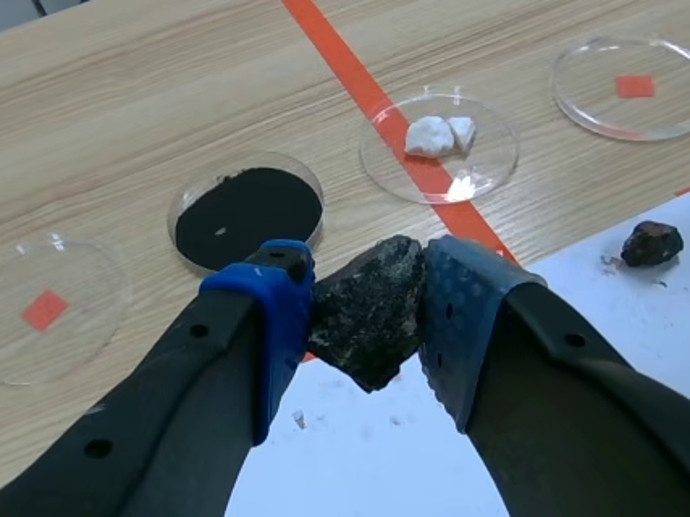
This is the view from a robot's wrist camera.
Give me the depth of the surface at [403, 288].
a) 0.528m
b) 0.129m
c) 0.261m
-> b)
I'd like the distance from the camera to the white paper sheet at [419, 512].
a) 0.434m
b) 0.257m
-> b)
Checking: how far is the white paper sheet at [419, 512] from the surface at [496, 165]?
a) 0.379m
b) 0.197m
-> b)
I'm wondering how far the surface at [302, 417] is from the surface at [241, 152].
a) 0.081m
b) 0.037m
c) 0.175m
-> c)
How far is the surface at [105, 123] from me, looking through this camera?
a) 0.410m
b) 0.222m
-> a)
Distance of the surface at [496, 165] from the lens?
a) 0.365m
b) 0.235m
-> a)
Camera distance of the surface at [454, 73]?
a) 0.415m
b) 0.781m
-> a)
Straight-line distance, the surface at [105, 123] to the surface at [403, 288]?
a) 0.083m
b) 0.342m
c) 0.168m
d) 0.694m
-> b)
